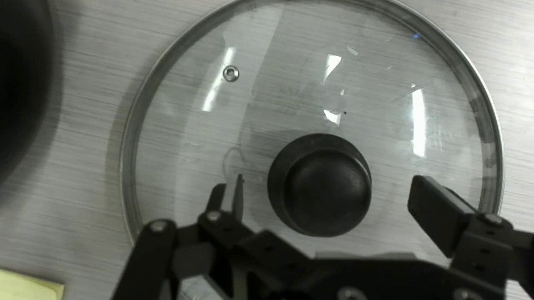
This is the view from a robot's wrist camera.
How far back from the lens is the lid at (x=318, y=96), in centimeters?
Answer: 21.0 centimeters
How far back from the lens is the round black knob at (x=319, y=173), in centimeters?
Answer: 16.5 centimeters
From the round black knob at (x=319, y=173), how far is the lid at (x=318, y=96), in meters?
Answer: 0.068 meters
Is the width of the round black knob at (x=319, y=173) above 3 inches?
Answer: nope
